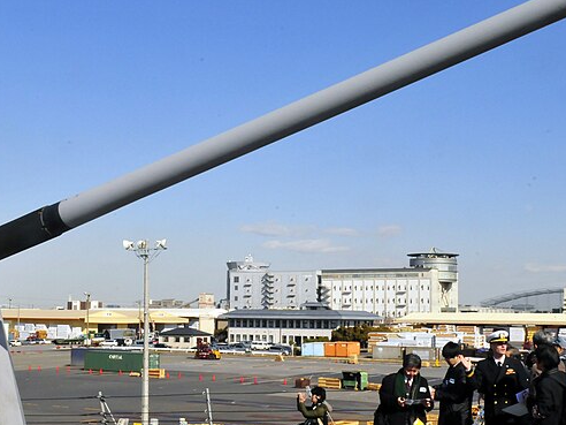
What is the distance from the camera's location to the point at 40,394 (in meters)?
42.1

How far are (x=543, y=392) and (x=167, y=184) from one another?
426 centimetres

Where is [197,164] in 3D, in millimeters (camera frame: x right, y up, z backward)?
(-561, 316, -6022)

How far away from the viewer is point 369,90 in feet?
18.2

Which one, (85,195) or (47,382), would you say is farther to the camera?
(47,382)

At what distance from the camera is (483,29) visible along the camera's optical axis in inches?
207

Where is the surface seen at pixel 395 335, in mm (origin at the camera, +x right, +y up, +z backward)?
(9500, -10442, -78238)

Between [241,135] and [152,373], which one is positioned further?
[152,373]

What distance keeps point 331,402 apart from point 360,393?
6.03 m

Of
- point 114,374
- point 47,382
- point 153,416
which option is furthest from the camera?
point 114,374

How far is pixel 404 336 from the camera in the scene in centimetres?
7708

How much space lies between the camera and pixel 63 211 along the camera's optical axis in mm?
6350

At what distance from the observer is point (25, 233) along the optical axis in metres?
6.35

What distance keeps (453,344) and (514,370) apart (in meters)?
0.68

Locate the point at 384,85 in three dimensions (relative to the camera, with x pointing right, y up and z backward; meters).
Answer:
(0.60, 0.75, -5.52)

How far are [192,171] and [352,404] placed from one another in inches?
1320

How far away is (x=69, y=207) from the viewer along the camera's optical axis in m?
6.34

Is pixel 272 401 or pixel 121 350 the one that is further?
pixel 121 350

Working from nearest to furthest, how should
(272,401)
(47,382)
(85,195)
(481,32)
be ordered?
(481,32)
(85,195)
(272,401)
(47,382)

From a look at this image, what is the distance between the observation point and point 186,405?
3688cm

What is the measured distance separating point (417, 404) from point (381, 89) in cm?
482

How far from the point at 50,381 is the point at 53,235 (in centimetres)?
4655

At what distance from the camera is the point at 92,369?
2442 inches
